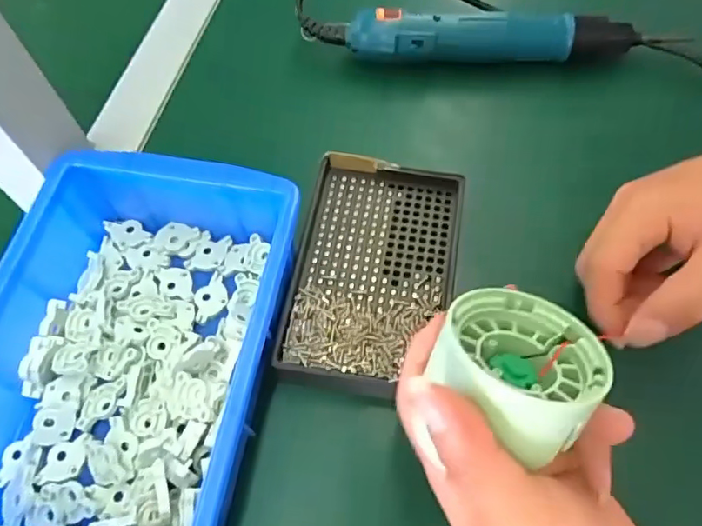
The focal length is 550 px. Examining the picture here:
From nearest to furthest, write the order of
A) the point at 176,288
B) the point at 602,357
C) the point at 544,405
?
the point at 544,405
the point at 602,357
the point at 176,288

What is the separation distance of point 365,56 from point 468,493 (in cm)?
31.2

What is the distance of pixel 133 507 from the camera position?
0.253m

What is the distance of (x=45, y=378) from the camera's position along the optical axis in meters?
0.290

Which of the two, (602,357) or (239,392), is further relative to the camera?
(239,392)

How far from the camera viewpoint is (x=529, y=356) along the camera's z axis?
0.220 meters

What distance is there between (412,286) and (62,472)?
0.202 meters

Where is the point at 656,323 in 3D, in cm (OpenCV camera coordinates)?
(14.3, 2.9, 25.1)

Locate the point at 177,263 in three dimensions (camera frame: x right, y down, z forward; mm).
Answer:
(-102, 0, 329)

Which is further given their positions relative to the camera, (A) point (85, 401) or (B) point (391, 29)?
(B) point (391, 29)

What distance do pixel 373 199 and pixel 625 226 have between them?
0.146 m

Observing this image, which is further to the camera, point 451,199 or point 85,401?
point 451,199

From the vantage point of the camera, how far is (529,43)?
0.393 metres

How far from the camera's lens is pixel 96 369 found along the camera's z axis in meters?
0.291

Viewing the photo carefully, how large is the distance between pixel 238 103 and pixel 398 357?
1.623ft

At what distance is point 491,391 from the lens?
0.184m

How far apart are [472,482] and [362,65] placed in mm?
312

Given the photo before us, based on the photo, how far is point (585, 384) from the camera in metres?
0.202

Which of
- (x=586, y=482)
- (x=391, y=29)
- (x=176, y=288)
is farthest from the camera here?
(x=391, y=29)

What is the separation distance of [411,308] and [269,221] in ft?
0.325

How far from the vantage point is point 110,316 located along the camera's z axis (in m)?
0.302

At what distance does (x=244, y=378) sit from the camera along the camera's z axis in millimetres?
270

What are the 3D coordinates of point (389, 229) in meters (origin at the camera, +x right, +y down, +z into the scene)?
(0.024, -0.020, 0.332)
